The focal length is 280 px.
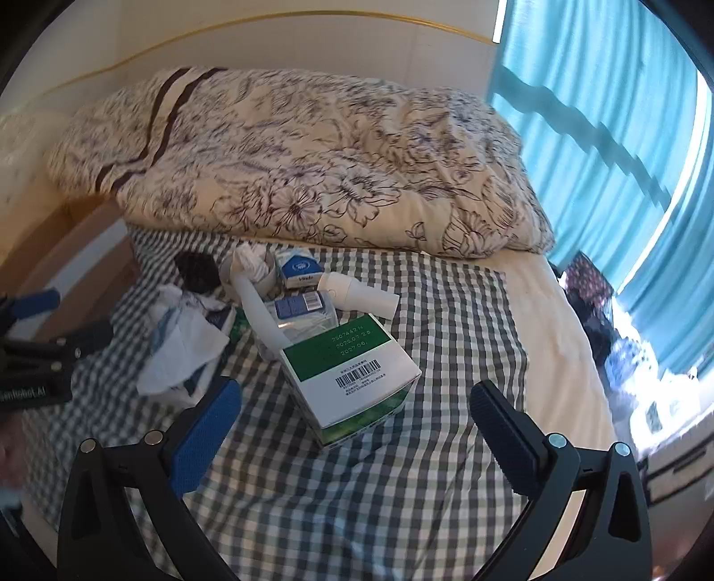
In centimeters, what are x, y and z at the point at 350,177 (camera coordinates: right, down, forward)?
(-1.1, -21.0, 44.0)

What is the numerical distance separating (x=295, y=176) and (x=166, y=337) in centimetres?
33.3

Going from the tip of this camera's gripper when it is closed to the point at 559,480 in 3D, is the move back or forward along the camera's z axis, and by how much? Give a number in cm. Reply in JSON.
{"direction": "back", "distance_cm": 8.3}

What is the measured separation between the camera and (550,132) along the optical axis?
875 mm

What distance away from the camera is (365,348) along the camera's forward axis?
0.725ft

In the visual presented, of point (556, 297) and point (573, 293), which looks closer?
point (556, 297)

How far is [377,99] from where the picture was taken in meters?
0.52

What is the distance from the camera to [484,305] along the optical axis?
0.36 metres

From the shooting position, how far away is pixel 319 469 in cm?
20.9

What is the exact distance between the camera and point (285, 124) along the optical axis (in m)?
0.55

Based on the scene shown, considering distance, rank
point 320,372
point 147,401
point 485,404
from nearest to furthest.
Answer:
point 485,404
point 320,372
point 147,401

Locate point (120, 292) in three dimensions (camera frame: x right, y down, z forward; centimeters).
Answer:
(-37.1, -1.2, 31.4)

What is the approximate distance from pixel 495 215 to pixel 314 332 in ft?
1.06

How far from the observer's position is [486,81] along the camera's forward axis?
2.497 ft

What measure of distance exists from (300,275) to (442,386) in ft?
0.73

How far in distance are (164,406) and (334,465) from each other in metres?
0.19

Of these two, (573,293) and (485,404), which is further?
(573,293)

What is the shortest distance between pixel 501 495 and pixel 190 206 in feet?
2.01

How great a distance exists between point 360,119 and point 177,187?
414 millimetres

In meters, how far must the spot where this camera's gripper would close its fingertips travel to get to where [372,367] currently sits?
0.08

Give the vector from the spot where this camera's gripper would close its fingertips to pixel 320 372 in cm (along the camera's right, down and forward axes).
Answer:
(-2.9, 1.8, 7.3)

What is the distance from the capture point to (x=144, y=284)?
351mm

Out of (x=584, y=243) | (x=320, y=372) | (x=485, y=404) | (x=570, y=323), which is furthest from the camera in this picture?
(x=584, y=243)

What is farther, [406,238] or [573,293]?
[573,293]

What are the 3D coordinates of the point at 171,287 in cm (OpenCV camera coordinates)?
(-23.5, -1.7, 29.3)

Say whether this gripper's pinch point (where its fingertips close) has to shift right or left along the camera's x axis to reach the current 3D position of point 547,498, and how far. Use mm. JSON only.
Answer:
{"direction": "right", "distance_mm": 46}

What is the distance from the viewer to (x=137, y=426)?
0.20 m
